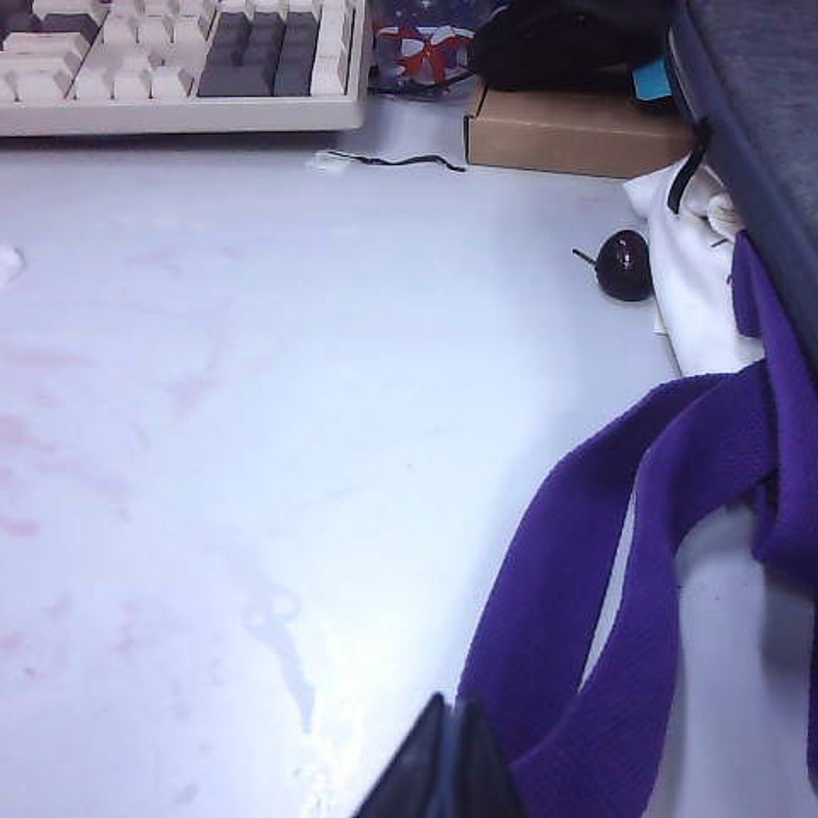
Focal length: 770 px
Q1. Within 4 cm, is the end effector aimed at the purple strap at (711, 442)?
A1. nope

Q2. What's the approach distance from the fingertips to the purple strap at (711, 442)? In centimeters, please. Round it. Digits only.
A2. 13

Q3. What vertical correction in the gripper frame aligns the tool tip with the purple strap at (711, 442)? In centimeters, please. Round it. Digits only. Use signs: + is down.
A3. 4

